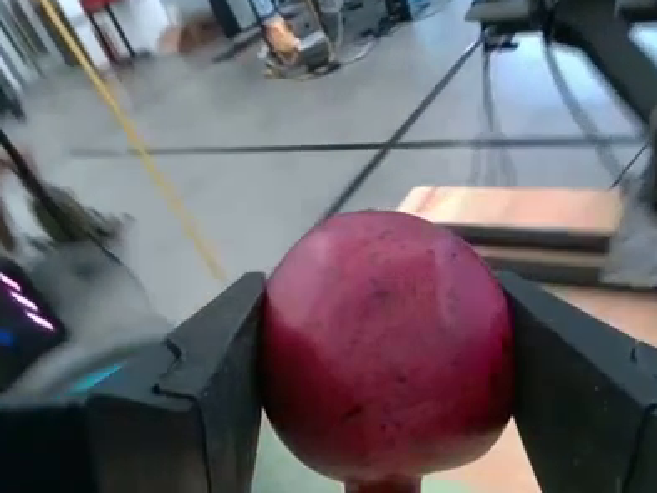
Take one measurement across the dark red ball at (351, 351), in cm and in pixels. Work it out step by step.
Actual size ≈ 4.2 cm
Edges: (261, 351), (512, 351)
Size in the image = 512 - 261 = 251 px
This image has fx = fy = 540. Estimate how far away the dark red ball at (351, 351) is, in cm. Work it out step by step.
Depth = focal length * actual size / size in the image = 540 * 4.2 / 251 = 9.0 cm
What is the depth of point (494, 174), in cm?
243.3
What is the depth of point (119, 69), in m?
6.45
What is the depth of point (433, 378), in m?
0.08
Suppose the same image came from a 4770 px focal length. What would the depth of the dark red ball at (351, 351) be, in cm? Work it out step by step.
Depth = focal length * actual size / size in the image = 4770 * 4.2 / 251 = 79.8 cm
